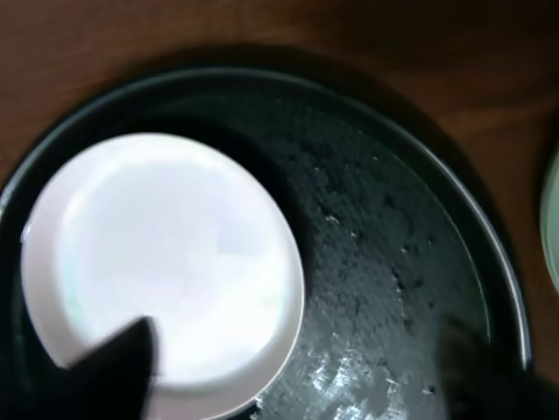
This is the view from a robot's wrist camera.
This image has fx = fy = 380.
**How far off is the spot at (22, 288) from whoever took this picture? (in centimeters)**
approx. 27.3 centimeters

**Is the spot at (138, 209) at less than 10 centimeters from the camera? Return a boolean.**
false

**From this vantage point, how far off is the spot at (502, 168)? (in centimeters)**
approx. 21.1 centimeters

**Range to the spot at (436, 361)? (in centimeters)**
approx. 23.0 centimeters

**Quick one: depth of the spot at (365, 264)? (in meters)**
approx. 0.231 meters

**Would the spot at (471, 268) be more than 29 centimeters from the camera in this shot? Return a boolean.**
false

